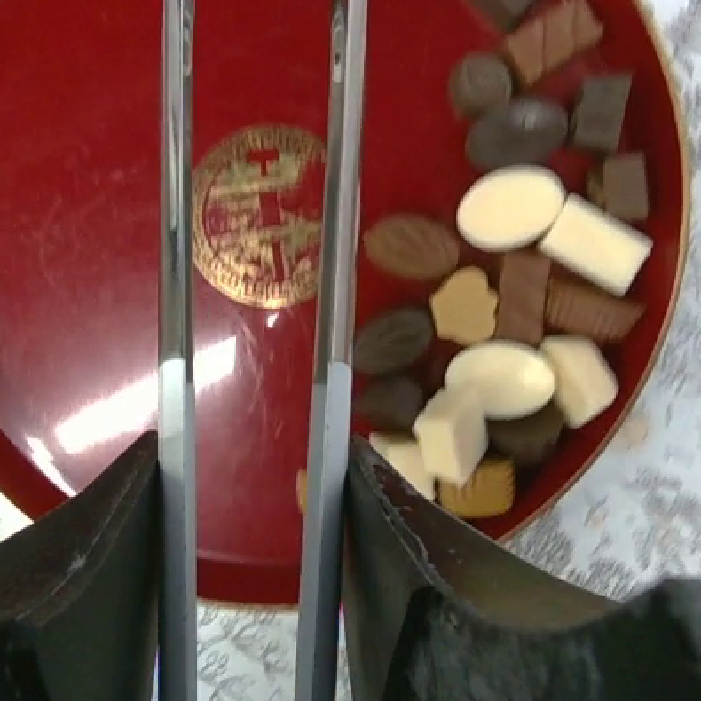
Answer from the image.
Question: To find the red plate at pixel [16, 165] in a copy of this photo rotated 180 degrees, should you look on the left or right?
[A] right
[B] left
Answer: [A] right

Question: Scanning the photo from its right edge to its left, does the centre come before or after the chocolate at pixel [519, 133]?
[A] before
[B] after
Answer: [B] after

